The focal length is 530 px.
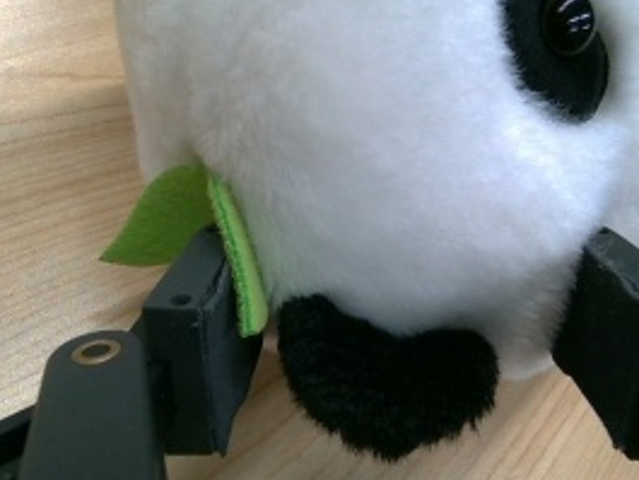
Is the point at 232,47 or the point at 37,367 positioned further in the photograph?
the point at 37,367

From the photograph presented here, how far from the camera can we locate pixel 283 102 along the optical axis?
0.084 m

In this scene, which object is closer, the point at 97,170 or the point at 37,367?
the point at 37,367

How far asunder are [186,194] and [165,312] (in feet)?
0.102

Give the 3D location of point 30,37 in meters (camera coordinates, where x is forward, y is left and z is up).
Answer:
(0.154, 0.082, 0.058)

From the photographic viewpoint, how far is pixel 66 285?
12.2cm

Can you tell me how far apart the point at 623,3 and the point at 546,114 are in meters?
0.024

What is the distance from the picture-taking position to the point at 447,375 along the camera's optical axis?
8.9 cm

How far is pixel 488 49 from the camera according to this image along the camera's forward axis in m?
0.081

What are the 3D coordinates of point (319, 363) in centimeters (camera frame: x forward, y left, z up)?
(8.4, 0.0, -2.0)

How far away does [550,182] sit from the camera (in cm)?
8.7

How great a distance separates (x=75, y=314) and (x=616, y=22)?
0.403 ft

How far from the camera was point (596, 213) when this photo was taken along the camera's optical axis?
86mm

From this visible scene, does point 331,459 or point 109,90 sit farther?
point 109,90

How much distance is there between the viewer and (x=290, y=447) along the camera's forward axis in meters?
0.121

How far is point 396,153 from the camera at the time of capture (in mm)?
82

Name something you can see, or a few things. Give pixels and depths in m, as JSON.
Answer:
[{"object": "green felt leaf", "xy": [167, 215], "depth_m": 0.100}]

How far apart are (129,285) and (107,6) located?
0.099 meters
